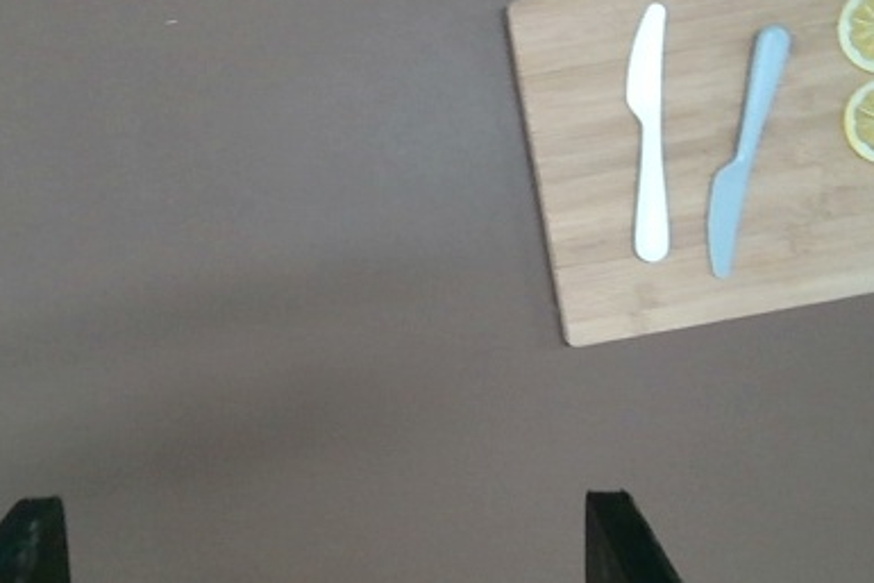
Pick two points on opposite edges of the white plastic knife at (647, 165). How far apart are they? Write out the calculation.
Actual span ≈ 16.9 cm
Edges: (646, 10), (649, 262)
Span in the image = √((649 - 646)² + (262 - 10)²) = 252 px
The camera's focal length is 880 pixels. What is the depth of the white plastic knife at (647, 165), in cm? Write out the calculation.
Depth = focal length × actual span / span in the image = 880 × 16.9 / 252 = 59.0 cm
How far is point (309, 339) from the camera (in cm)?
60.7
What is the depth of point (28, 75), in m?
0.606
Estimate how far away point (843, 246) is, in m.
0.593
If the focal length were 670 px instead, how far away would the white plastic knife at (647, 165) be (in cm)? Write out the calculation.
Depth = focal length × actual span / span in the image = 670 × 16.9 / 252 = 44.9 cm
